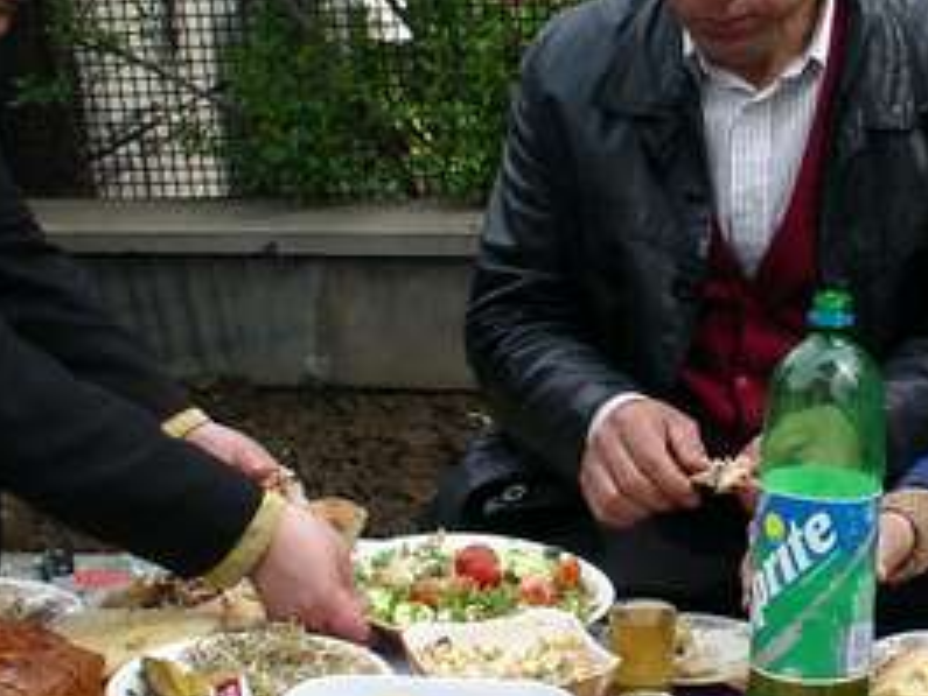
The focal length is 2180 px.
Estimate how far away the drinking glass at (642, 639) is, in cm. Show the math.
Edges: (642, 599), (642, 690)
Actual size ~ 10.3 cm
Apparent size = 690 - 599 = 91 px
Distance from the camera = focal length * actual size / apparent size = 2180 * 10.3 / 91 = 246.7 cm
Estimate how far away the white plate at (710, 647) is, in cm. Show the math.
Edges: (674, 655), (749, 655)
Actual size ~ 8.7 cm
Apparent size = 749 - 674 = 75 px
Distance from the camera = focal length * actual size / apparent size = 2180 * 8.7 / 75 = 252.9 cm
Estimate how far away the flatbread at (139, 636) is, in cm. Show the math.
Edges: (56, 626), (221, 626)
Actual size ~ 19.6 cm
Apparent size = 221 - 56 = 165 px
Distance from the camera = focal length * actual size / apparent size = 2180 * 19.6 / 165 = 259.0 cm
